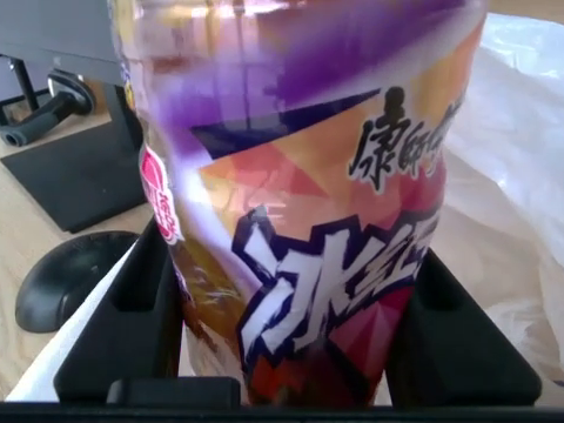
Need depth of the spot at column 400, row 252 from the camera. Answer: 7.0 centimeters
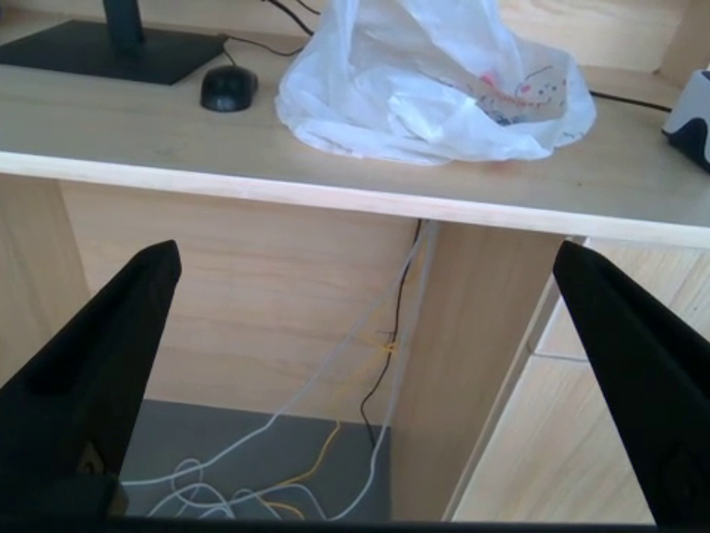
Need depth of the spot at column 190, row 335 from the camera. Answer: 106.1 centimeters
